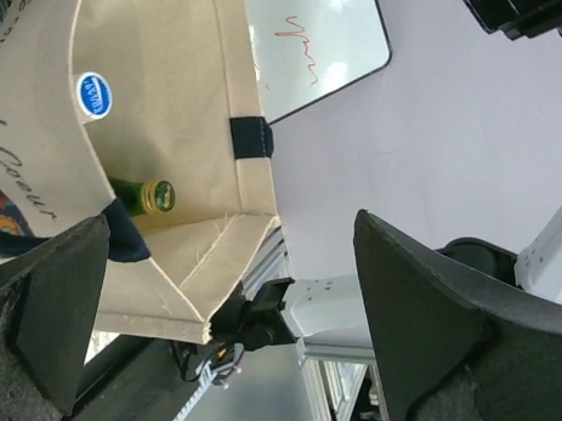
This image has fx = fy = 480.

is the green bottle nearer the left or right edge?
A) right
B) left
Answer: B
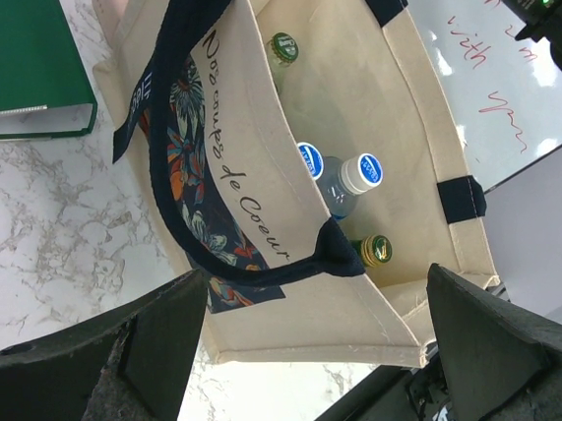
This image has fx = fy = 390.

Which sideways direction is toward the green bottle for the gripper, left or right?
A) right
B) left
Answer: A
